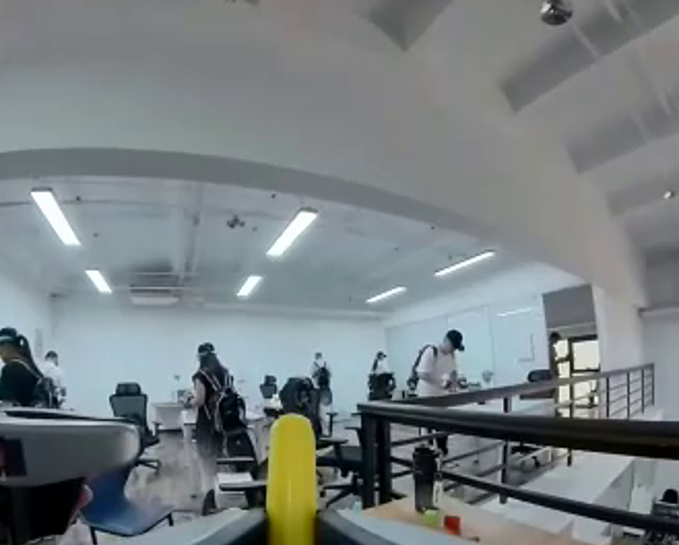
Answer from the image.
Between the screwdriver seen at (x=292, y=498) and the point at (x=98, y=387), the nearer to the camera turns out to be the screwdriver seen at (x=292, y=498).
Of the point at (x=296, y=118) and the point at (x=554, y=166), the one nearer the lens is the point at (x=296, y=118).
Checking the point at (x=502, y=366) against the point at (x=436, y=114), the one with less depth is the point at (x=436, y=114).
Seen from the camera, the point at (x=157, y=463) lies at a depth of 299 centimeters.
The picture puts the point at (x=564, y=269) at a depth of 331 centimeters.
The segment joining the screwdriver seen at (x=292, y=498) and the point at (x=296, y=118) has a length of 186 centimeters.
